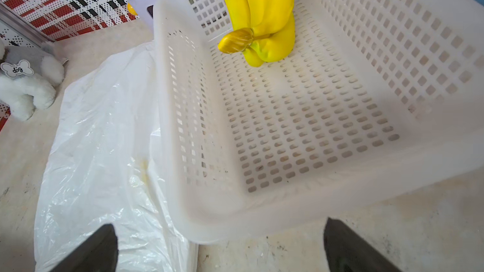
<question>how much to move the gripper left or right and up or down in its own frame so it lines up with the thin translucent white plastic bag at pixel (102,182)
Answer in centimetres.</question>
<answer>In the gripper's frame, pointing the fingers straight at the thin translucent white plastic bag at pixel (102,182) calls for a shift of 19.0 cm left and 15.4 cm down.</answer>
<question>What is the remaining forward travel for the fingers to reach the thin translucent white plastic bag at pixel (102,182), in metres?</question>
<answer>0.202 m ahead.</answer>
